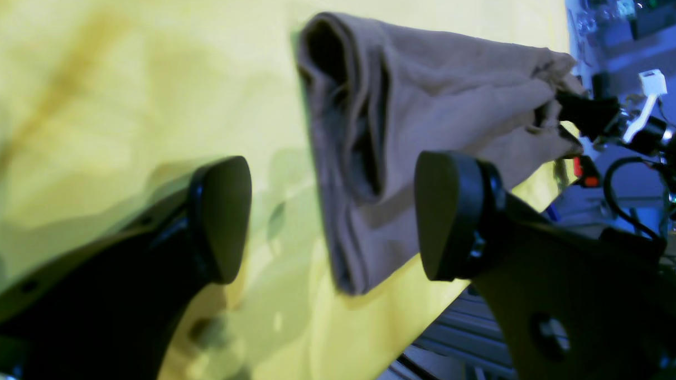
Of the two, point (361,65) and point (37,217), which is closest to the camera?
point (37,217)
Is it point (242,346) or point (312,360) that's closer to the camera?
point (242,346)
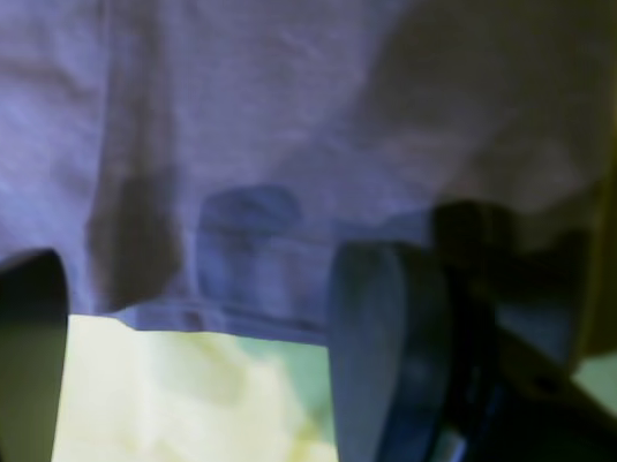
Of the two, point (213,190) and point (614,38), which is closest to the camera?
point (614,38)
Is it point (339,67) or point (147,252) that's closer to the camera?
point (339,67)
